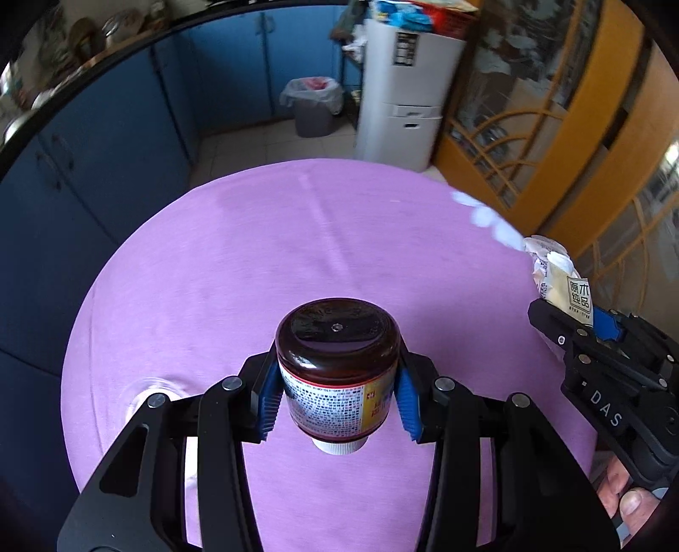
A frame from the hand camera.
Range to pixel x=218, y=209? Answer in a sentence.
Answer:
From where the picture was taken, pixel x=218, y=209 is about 23.2 centimetres away.
what is distance of pixel x=239, y=84 to the camera
Answer in a sentence.
Answer:
The image puts pixel x=239, y=84 at a depth of 108.7 centimetres.
What's the camera's distance to pixel x=244, y=195? Answer in a sentence.
Answer:
Pixel x=244, y=195 has a depth from the camera of 24.2 centimetres.
